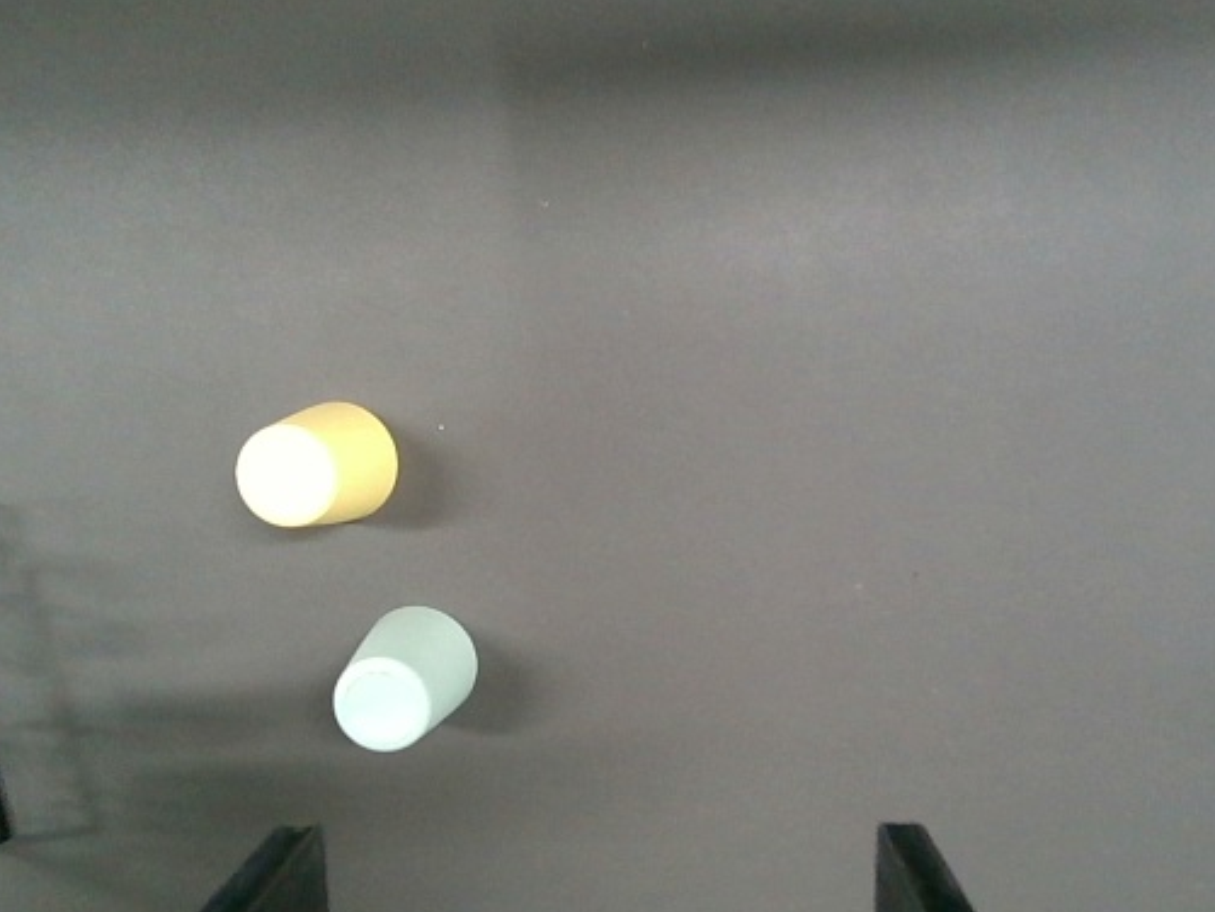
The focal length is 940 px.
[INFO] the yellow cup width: 64 mm.
